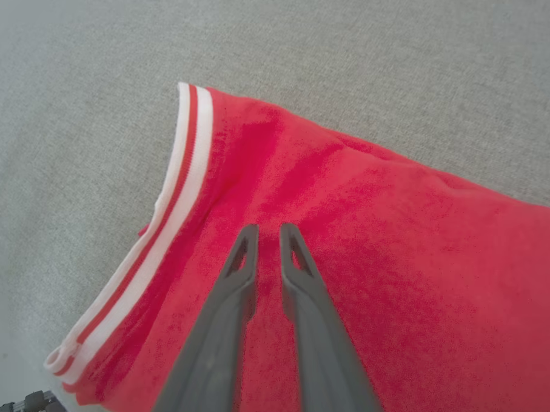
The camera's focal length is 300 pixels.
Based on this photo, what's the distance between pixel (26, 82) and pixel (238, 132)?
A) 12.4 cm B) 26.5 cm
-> B
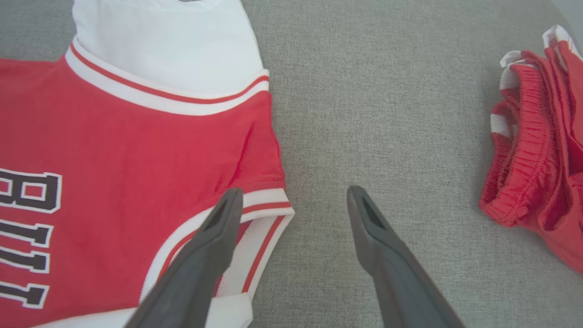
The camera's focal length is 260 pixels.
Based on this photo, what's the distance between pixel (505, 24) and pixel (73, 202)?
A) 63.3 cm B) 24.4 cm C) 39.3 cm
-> C
